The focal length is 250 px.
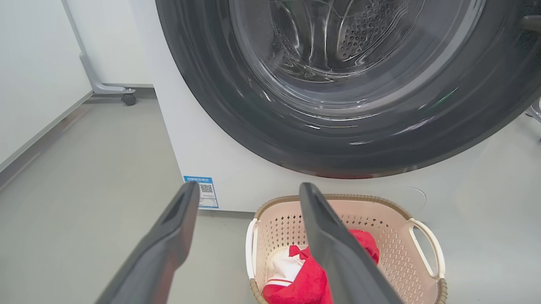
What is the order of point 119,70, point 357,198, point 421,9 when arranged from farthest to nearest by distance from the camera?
point 119,70 → point 357,198 → point 421,9

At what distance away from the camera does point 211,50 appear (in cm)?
35.9

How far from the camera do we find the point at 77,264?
0.50 m

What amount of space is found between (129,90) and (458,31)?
3.543ft

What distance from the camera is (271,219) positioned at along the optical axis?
0.49 meters

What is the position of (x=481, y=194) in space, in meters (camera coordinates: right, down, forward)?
(0.551, 0.112, 0.686)

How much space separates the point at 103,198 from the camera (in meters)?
0.64

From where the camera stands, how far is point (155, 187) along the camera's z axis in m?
0.67

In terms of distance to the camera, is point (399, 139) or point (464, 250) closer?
point (399, 139)

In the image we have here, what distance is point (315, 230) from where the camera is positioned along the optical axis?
0.268 ft

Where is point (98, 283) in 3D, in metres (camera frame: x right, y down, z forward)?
(-0.341, 0.262, 0.476)

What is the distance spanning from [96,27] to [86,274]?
817 mm

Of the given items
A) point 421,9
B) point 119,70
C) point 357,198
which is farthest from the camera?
point 119,70

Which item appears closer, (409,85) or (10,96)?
(409,85)

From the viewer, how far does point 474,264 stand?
53.1 centimetres

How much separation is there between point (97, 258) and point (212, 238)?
248mm

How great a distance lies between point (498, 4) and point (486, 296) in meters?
0.50

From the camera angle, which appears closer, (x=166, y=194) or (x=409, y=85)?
(x=409, y=85)

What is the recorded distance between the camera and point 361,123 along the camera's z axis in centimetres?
38.8

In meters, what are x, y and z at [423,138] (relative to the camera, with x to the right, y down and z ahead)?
(0.212, -0.018, 0.363)

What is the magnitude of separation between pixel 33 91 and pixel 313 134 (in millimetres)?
849

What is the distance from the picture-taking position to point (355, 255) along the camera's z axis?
0.229 feet

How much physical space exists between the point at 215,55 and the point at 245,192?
0.996 ft
